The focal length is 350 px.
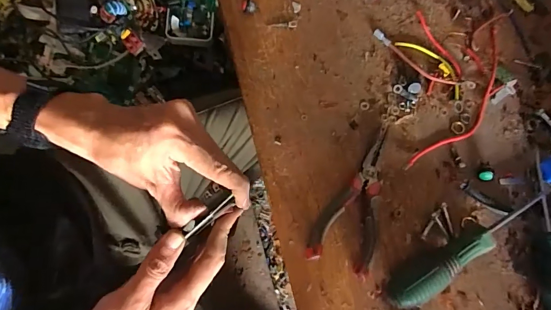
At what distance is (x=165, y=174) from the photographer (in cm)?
28.0

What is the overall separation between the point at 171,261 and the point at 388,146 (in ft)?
0.789

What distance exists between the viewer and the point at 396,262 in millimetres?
335

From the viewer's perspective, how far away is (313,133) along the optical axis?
1.229ft

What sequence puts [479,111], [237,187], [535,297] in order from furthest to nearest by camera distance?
[479,111] → [535,297] → [237,187]

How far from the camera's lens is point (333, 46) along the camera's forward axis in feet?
1.340

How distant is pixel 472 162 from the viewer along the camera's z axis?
0.368 metres

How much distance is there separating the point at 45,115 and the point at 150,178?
103mm

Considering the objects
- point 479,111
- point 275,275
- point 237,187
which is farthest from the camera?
point 275,275

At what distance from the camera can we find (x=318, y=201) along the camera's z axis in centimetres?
34.8

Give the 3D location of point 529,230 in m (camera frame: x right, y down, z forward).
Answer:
(0.253, 0.075, 0.349)

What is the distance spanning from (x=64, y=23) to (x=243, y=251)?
700mm

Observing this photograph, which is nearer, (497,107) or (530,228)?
(530,228)

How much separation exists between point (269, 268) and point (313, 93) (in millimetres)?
739

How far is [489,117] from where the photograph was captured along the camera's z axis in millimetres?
388

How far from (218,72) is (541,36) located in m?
0.563

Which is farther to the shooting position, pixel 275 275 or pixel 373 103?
pixel 275 275

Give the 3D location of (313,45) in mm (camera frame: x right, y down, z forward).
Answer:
(45, -127, 407)

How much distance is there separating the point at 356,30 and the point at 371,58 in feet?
0.134

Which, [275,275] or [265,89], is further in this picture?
[275,275]

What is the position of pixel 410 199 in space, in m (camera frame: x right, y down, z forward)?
(0.137, 0.045, 0.354)

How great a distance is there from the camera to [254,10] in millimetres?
418

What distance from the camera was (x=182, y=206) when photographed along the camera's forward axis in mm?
282
